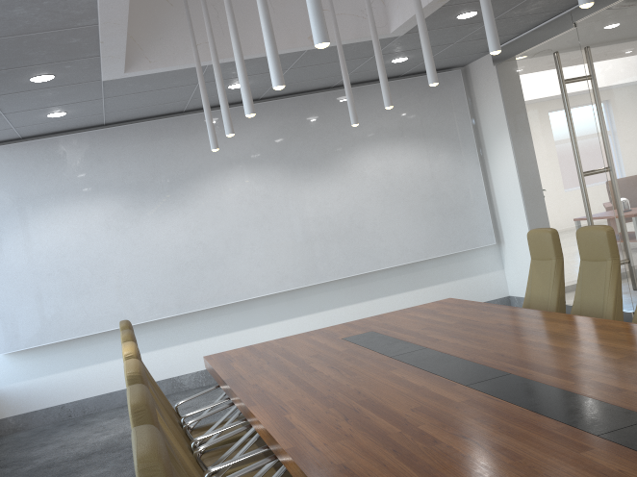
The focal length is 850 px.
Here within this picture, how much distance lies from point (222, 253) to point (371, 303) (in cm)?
217

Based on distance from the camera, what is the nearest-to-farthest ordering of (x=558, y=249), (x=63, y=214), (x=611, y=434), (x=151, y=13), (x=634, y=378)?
(x=611, y=434)
(x=634, y=378)
(x=558, y=249)
(x=151, y=13)
(x=63, y=214)

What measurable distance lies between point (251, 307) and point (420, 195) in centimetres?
272

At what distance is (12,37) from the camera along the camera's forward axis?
19.2ft

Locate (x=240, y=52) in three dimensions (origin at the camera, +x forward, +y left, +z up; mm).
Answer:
(5627, 521, 1237)

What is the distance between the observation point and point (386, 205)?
11.4 metres

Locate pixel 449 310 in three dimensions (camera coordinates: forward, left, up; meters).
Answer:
(7.09, -1.09, -0.59)

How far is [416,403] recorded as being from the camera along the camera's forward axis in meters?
4.24

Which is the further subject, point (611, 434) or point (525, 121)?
point (525, 121)

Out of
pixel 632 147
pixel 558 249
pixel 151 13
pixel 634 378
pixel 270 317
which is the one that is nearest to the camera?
pixel 634 378

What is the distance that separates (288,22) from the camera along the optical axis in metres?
8.09

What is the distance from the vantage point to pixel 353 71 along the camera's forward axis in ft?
34.1

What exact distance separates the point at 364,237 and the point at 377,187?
27.5 inches

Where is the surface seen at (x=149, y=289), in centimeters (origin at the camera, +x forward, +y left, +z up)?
(1069, 210, -64)

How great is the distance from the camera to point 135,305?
10651mm

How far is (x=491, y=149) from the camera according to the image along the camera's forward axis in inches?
459

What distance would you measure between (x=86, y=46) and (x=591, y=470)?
198 inches

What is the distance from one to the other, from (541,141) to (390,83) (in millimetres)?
2304

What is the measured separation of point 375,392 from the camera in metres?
4.65

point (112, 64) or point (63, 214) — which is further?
point (63, 214)

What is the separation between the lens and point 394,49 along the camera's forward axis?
939cm

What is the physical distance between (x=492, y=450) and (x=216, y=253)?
7.88 meters

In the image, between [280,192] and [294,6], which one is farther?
[280,192]
